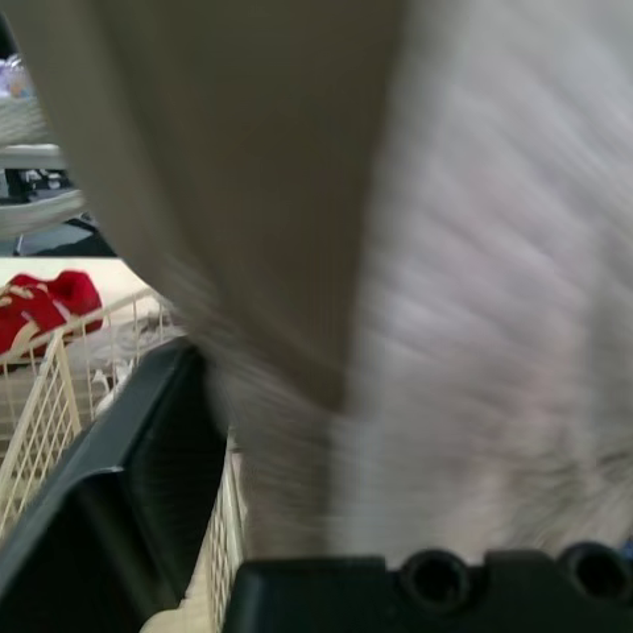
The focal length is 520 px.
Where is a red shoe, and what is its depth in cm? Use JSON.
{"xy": [32, 306], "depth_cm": 45.1}
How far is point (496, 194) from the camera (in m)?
0.063
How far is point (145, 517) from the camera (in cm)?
6.2
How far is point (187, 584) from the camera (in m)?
0.071
